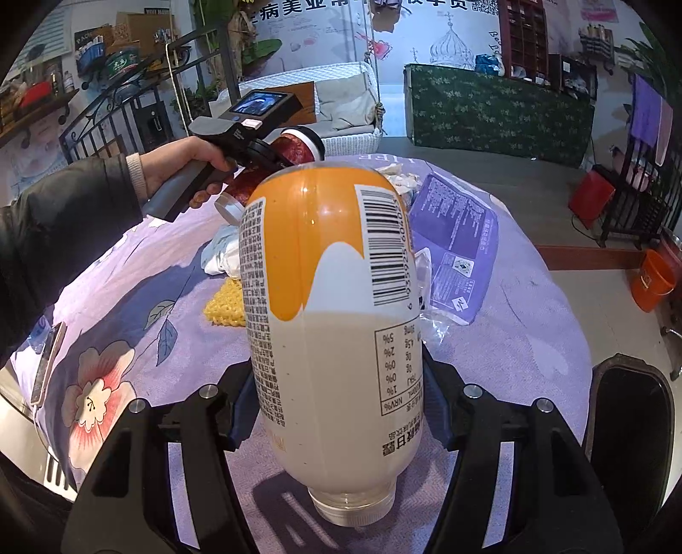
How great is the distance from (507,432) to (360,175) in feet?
0.30

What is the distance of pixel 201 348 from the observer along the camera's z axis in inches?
8.34

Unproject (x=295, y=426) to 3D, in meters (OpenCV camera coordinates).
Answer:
(-0.014, 0.043, 0.066)

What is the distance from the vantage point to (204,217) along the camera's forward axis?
394 mm

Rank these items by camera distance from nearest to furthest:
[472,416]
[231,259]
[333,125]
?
[472,416], [231,259], [333,125]

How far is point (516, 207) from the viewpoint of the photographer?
1.20 m

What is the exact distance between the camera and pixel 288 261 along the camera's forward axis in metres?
0.07

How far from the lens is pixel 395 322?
0.07 m

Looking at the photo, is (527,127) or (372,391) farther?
(527,127)

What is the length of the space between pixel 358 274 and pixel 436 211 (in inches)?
8.64

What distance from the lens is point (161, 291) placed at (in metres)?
0.28

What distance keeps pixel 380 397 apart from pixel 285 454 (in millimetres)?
38

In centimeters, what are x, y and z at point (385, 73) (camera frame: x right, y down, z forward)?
(38.9, -188.8, 189.0)

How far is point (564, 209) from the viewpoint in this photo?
115.4 cm

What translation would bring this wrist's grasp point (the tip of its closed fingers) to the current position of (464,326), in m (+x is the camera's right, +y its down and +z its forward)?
(0.099, 0.005, 0.069)

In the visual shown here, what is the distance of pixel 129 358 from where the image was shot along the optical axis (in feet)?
0.67

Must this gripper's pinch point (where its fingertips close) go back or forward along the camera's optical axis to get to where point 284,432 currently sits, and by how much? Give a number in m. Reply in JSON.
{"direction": "back", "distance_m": 0.061}

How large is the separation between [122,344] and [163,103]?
193.9 centimetres

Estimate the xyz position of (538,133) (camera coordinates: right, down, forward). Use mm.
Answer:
(1750, -1278, 1592)

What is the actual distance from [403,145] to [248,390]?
237.5cm

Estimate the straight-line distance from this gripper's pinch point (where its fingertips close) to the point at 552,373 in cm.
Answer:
16.1

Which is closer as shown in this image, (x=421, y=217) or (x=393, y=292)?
(x=393, y=292)

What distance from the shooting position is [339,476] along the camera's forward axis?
2.45 inches

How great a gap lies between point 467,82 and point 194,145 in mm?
2232

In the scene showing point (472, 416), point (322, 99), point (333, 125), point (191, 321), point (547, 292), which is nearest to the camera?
point (472, 416)

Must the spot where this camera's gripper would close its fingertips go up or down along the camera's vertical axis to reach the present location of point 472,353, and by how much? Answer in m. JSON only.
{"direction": "down", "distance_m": 0.022}
